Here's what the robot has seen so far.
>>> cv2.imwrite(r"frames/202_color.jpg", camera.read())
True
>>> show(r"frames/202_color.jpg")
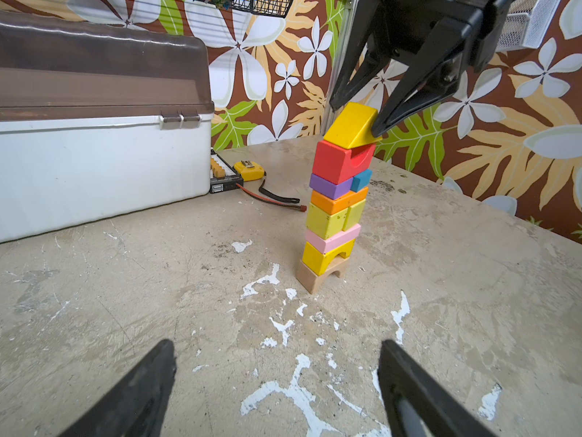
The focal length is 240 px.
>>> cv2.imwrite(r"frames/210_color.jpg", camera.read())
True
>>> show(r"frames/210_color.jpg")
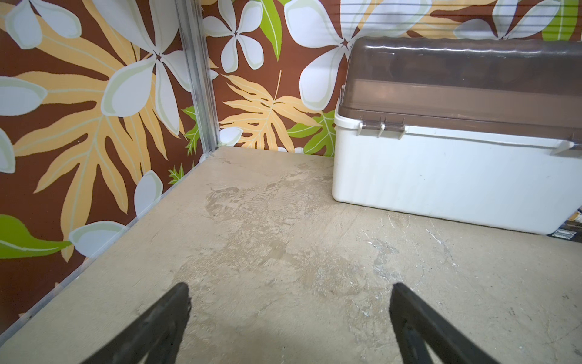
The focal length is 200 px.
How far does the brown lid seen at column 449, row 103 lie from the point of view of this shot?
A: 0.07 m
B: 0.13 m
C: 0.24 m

C

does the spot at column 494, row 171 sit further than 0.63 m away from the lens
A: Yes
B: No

B

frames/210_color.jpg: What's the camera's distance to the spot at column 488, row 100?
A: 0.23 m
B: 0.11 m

A

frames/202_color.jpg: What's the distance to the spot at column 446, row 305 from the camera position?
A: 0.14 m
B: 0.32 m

B

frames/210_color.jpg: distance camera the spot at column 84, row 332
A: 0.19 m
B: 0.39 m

A

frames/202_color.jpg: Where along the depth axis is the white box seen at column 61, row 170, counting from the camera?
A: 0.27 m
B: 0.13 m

A

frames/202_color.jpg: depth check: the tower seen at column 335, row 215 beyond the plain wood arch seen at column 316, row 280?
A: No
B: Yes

A

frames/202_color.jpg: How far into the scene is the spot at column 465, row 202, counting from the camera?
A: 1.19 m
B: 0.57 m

B

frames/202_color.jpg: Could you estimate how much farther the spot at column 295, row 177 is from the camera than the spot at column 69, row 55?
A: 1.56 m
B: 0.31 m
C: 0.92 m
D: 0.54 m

B

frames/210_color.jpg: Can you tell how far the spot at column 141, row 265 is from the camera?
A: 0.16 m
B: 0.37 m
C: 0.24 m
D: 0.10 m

C

